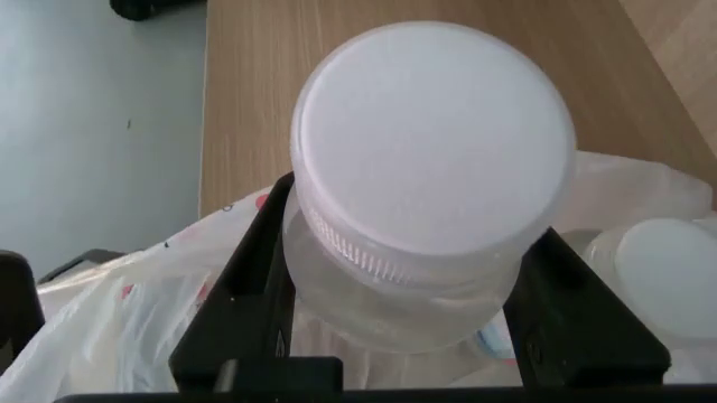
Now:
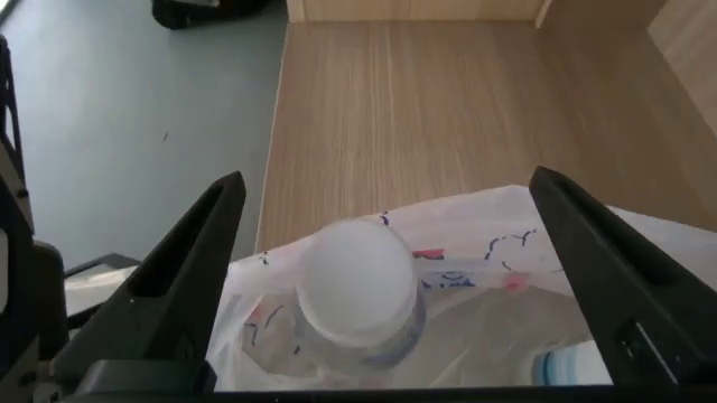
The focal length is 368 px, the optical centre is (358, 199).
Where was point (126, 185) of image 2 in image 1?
[91, 177]
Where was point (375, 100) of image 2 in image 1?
[305, 60]
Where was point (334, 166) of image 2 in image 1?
[268, 133]
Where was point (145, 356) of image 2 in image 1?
on the gripper
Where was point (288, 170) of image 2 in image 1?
[223, 143]
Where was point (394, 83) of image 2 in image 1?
[324, 40]
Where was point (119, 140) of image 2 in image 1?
[76, 132]
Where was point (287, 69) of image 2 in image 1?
[213, 39]
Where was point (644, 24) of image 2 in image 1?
out of view
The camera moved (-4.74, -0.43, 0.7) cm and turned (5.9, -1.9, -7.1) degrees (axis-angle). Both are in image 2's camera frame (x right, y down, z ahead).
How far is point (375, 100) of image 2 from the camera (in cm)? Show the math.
In image 1: (305, 60)
Lens distortion: small
Corrected for the turn = (305, 60) rotated by (-5.9, 1.9, 7.1) degrees = (334, 98)
Parallax in x = 334 - 375 = -41 px
Pixels from centre = 334 - 358 = -24 px
Depth = (focal length * move right - pixels from centre * move ahead) / parallax = (368 * (-4.74) - (-24) * 0.7) / (-41) = (-1744.32 - (-16.8)) / (-41) = -1727.52 / (-41) = 42.1 cm
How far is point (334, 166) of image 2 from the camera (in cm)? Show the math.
In image 1: (268, 133)
Lens distortion: small
Corrected for the turn = (268, 133) rotated by (-5.9, 1.9, 7.1) degrees = (288, 162)
Parallax in x = 288 - 334 = -46 px
Pixels from centre = 288 - 358 = -70 px
Depth = (focal length * move right - pixels from centre * move ahead) / parallax = (368 * (-4.74) - (-70) * 0.7) / (-46) = (-1744.32 - (-49)) / (-46) = -1695.32 / (-46) = 36.9 cm
